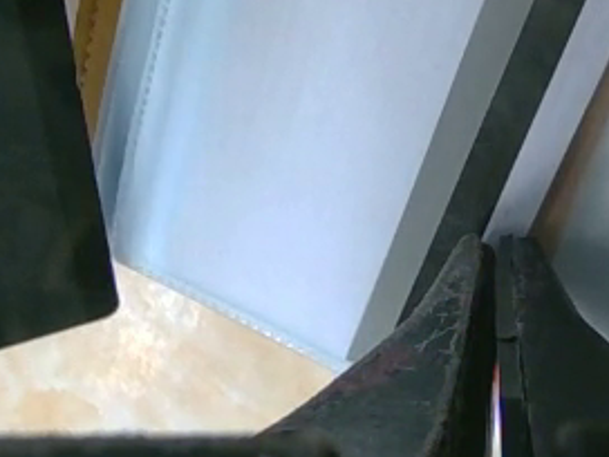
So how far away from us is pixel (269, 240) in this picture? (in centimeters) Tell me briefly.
16.7 cm.
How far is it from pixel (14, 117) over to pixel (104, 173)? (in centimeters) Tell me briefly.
Roughly 2.6 cm.
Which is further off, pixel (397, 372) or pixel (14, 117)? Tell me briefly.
pixel (14, 117)
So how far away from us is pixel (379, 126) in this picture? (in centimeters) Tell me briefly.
14.7 cm from the camera.
